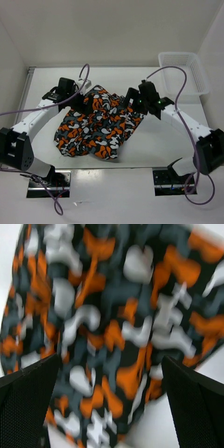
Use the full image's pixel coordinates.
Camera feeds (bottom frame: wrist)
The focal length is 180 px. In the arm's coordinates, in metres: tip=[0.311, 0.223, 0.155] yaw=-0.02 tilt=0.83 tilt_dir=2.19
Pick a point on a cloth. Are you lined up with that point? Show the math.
Cloth: pixel (117, 317)
Going straight down, the gripper lands at: (165, 329)
Offset right in the picture ≈ -0.044 m
Offset up in the picture ≈ 0.021 m
Picture right, in the arm's axes = (cos(yaw), sin(yaw)) = (cos(-0.02), sin(-0.02)) = (1.000, -0.020)
Picture up, in the arm's axes = (-sin(yaw), cos(yaw)) = (0.020, 1.000)
Move = offset right · picture right + offset up · picture up = -0.044 · (1.000, -0.020) + 0.021 · (0.020, 1.000) = (-0.044, 0.022) m
Target = tip + move = (0.311, 0.223) + (-0.044, 0.022) = (0.267, 0.245) m
Distance to move = √((-0.044)² + 0.022²) = 0.049 m
Lined up (within 0.02 m)? 0.049 ≥ 0.02, so no
